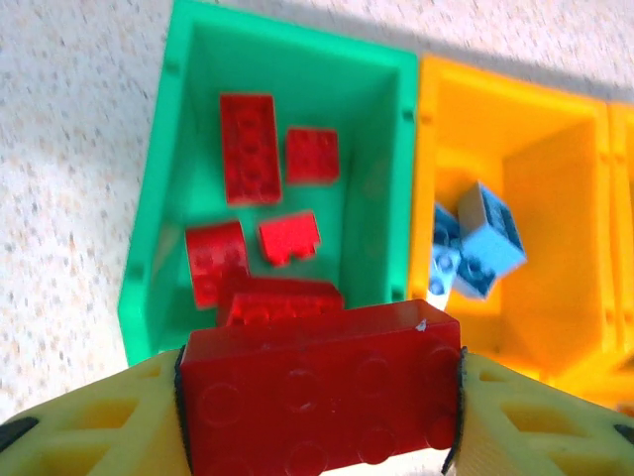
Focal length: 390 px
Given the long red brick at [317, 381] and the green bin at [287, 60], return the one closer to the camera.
the long red brick

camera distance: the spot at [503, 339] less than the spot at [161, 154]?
no

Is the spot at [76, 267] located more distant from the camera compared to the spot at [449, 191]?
no

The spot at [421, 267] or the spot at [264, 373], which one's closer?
the spot at [264, 373]

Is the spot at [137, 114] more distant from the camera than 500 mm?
no

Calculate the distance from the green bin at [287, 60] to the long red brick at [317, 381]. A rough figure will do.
about 168 mm

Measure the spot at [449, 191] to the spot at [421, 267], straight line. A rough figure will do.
about 115 mm

